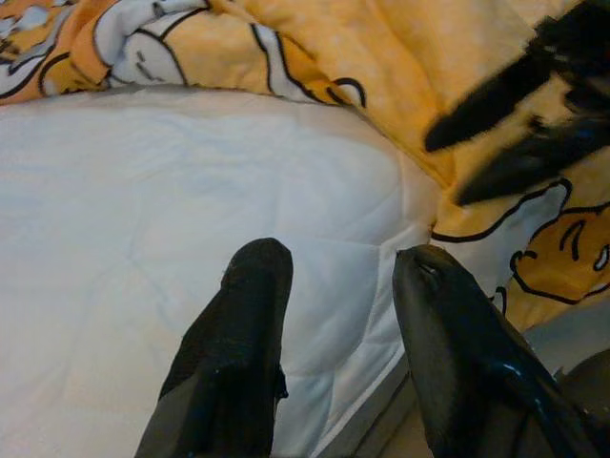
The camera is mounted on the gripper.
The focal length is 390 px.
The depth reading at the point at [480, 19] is 31.6cm.
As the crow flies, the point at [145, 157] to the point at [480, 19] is 32.9cm.
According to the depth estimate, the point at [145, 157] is 39.0cm from the camera.
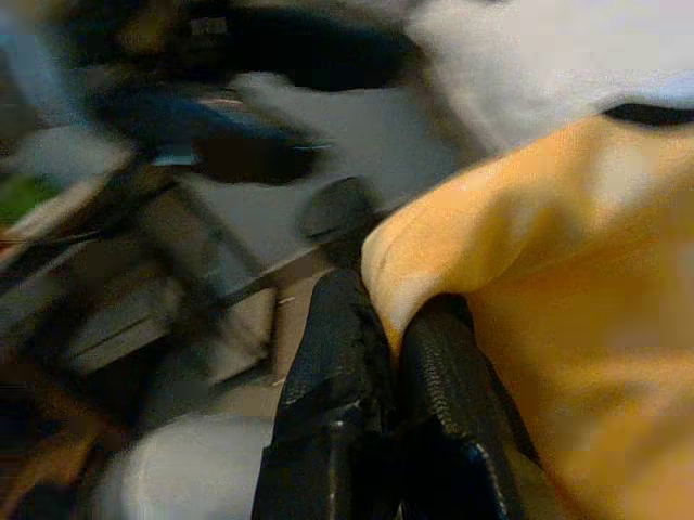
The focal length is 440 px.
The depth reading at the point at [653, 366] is 8.2cm.
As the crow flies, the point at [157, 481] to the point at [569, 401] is 27.2cm.
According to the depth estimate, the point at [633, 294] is 8.9cm from the camera.
